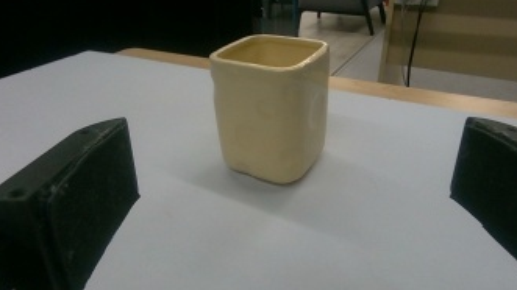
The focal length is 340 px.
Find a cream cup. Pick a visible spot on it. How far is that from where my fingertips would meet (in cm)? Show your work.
Where the fingertips would meet: at (296, 159), depth ≈ 11.2 cm
Cream cup: at (274, 106), depth ≈ 25.8 cm
Forward = object depth - fingertip depth = 25.8 - 11.2 = 14.6 cm
Right of the fingertips ≈ -0.6 cm
Down from the fingertips ≈ -3.2 cm
Distance = √(forward² + right² + down²) = √(14.6² + (-0.6)² + (-3.2)²) = 15.0 cm
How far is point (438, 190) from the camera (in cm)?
27.8
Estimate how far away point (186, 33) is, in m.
1.517
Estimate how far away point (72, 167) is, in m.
0.068
